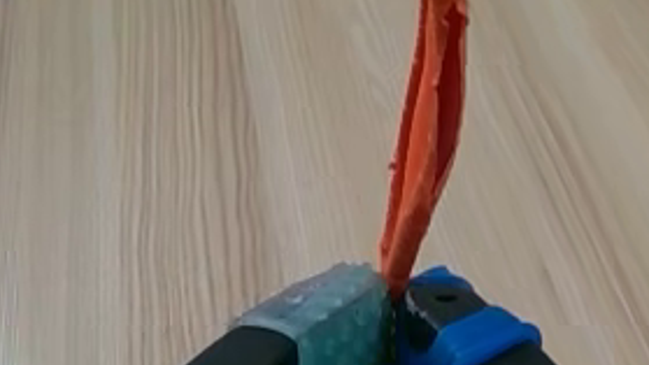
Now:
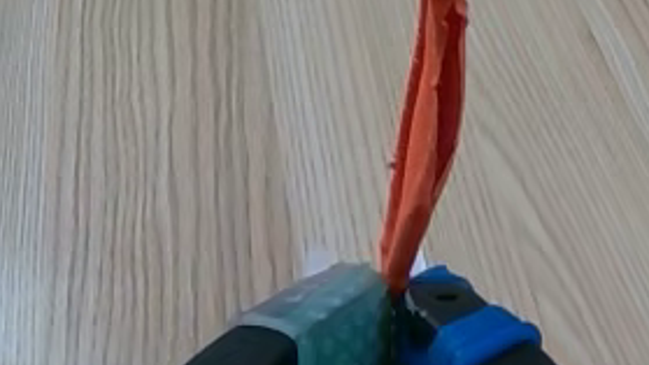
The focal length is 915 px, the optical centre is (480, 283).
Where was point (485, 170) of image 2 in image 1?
out of view
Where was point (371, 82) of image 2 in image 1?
hidden
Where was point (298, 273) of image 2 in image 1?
out of view
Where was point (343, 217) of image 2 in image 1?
out of view
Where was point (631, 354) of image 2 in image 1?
out of view
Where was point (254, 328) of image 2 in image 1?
on the gripper
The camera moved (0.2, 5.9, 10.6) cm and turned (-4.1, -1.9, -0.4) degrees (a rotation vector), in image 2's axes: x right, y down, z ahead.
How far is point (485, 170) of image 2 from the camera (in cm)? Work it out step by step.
Same point in image 1: out of view, so can't triangulate
Depth ≈ 34.4 cm
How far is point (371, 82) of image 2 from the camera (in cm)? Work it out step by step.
Same point in image 1: hidden, so can't triangulate
Depth ≈ 36.9 cm
